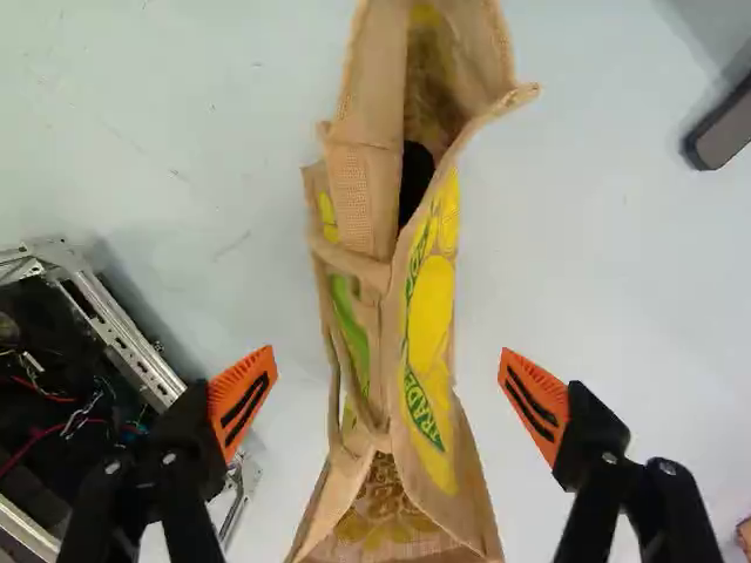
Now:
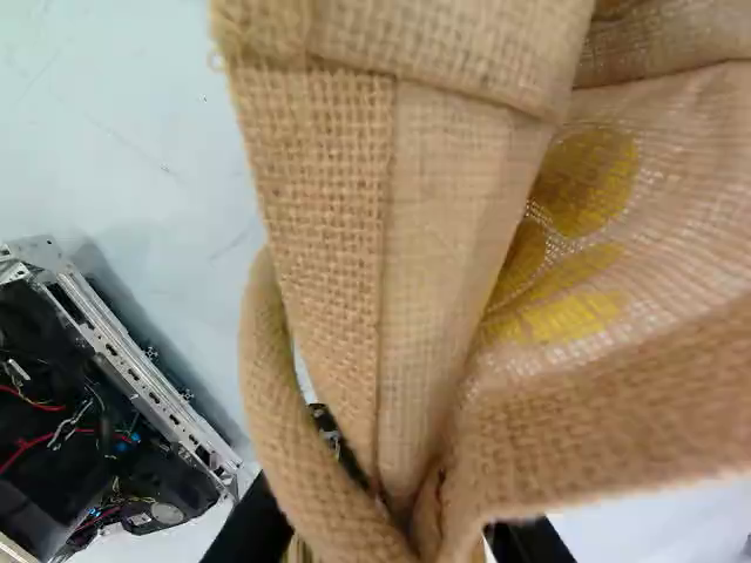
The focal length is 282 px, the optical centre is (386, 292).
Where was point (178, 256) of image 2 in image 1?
[186, 254]
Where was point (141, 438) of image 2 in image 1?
[148, 429]
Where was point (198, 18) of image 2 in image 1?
[207, 30]
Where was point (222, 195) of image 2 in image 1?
[228, 196]
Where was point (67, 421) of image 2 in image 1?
[79, 411]
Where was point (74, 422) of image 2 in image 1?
[86, 412]
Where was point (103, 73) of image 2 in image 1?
[116, 80]
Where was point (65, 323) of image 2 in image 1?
[77, 317]
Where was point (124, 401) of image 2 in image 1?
[134, 394]
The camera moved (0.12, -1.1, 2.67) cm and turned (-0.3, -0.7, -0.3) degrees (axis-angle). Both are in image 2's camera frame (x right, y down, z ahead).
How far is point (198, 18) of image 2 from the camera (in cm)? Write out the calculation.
In image 1: (207, 30)
Lens distortion: too large to triangulate
Estimated depth ≈ 33.7 cm
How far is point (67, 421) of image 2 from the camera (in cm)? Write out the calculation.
In image 1: (79, 411)
Lens distortion: too large to triangulate
Estimated depth ≈ 39.3 cm
